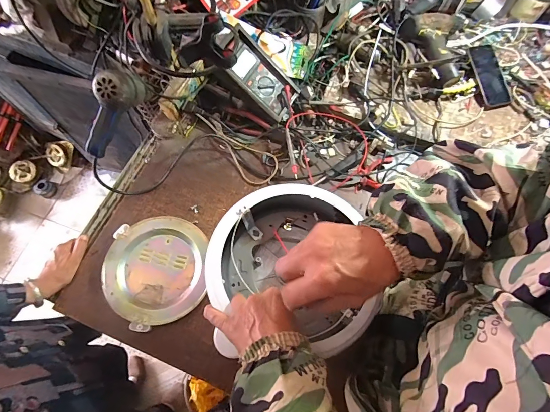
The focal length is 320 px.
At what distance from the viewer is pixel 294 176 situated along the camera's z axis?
0.71 meters

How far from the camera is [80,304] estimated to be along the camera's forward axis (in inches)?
22.86

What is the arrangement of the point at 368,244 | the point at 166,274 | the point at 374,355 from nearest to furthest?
1. the point at 368,244
2. the point at 374,355
3. the point at 166,274

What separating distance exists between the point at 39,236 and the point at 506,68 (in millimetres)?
1733

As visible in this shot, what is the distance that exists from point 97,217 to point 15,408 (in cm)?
40.1

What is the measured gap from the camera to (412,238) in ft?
0.98

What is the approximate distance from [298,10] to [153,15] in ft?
1.31

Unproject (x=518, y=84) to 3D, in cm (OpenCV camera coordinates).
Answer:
(60.1, -30.1, 78.7)

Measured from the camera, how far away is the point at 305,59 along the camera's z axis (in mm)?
773

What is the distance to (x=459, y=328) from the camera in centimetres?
29.3

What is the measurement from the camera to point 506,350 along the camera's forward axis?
0.24 meters

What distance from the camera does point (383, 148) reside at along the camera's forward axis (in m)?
0.75

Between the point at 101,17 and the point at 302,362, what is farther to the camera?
the point at 101,17

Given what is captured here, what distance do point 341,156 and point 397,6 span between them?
1.350 ft

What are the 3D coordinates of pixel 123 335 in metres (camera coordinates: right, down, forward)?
(-0.265, 0.227, 0.557)

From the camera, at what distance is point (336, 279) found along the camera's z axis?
29.5cm

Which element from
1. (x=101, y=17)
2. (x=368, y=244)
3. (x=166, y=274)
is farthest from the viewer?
(x=101, y=17)

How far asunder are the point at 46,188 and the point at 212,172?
3.698 feet

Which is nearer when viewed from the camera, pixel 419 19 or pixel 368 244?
pixel 368 244

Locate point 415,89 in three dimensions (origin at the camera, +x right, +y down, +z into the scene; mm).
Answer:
(340, -282, 768)

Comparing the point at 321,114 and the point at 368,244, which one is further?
the point at 321,114

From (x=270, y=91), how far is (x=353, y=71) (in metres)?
0.23

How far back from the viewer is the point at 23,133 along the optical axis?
54.73 inches
